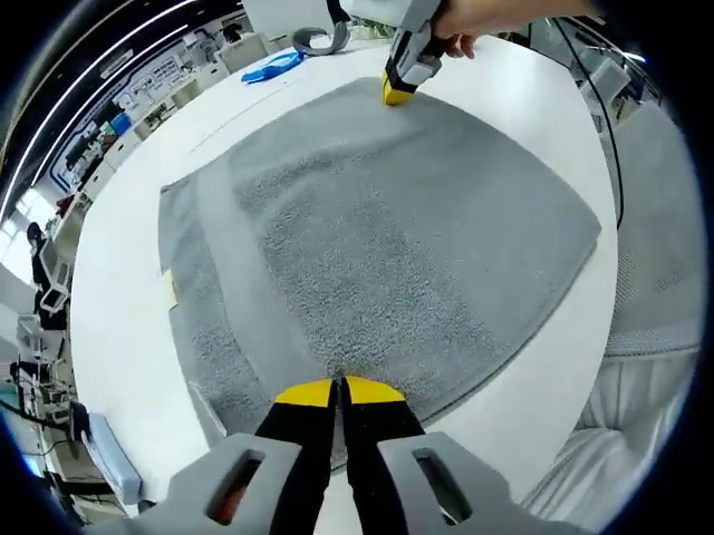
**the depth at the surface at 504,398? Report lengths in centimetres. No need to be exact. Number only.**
10

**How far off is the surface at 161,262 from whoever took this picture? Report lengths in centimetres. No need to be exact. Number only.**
19

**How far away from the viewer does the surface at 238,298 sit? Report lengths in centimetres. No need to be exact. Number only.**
14

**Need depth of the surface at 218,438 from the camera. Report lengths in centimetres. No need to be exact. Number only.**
11

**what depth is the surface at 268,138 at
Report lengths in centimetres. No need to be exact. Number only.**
24

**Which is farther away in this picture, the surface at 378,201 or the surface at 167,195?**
surface at 167,195

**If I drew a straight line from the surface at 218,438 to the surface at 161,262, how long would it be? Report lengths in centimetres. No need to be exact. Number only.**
18

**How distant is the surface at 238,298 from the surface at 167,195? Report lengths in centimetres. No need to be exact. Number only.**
24

